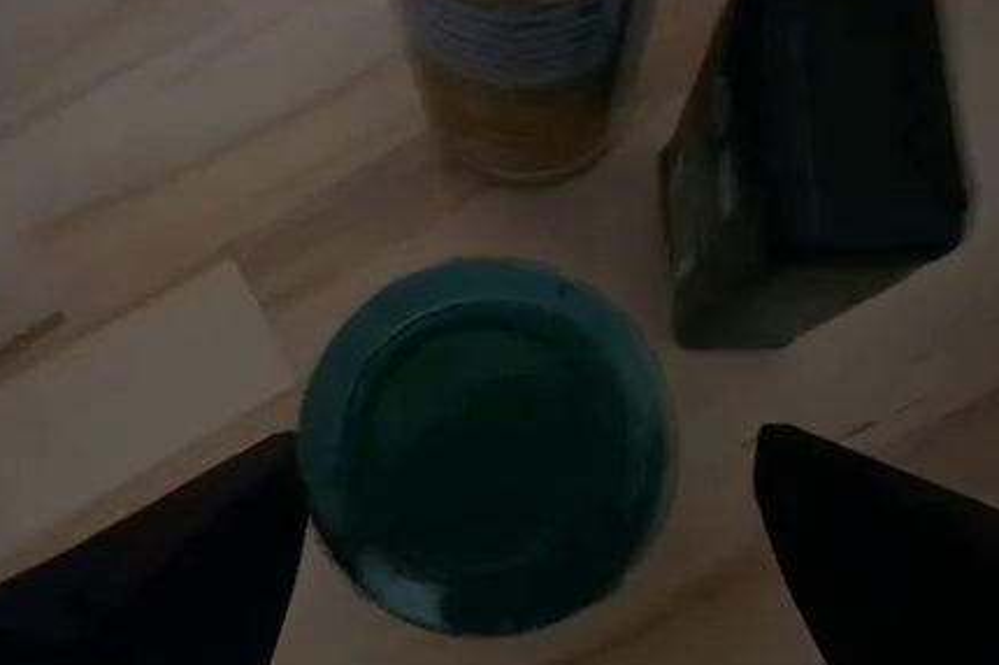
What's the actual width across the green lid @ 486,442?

Close to 1.8 in.

